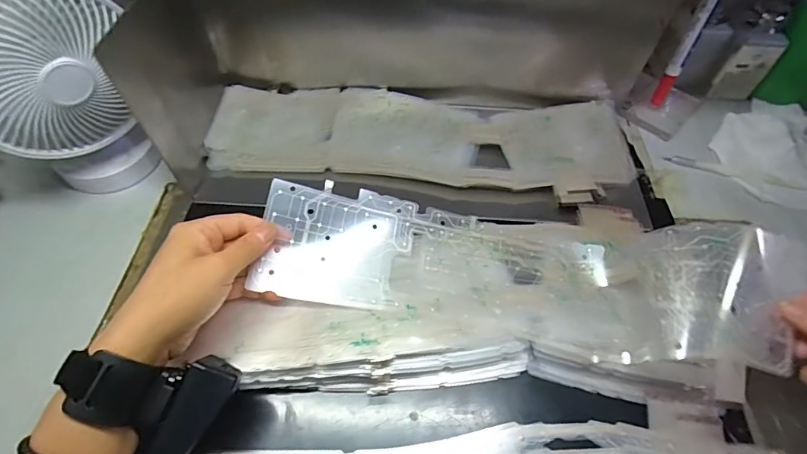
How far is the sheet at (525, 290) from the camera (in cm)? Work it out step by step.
Endpoints: (263, 217), (806, 273)
Physical size ~ 43.6 cm
Size in the image = sqrt((806 - 263)**2 + (273 - 217)**2) = 546 px
Focal length ~ 430 px
Depth = focal length * physical size / size in the image = 430 * 43.6 / 546 = 34.3 cm
